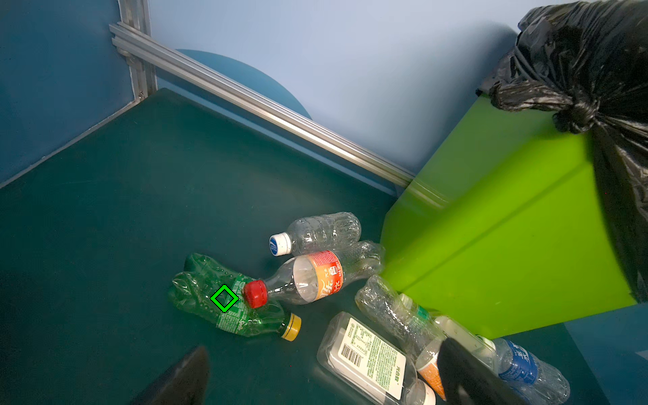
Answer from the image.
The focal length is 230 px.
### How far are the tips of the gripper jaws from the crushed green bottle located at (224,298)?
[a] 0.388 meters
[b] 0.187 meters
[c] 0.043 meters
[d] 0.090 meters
[b] 0.187 meters

